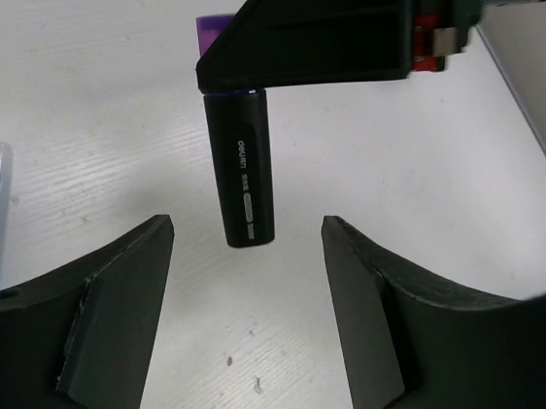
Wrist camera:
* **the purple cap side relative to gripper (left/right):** left
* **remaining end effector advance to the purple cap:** 5.9 centimetres
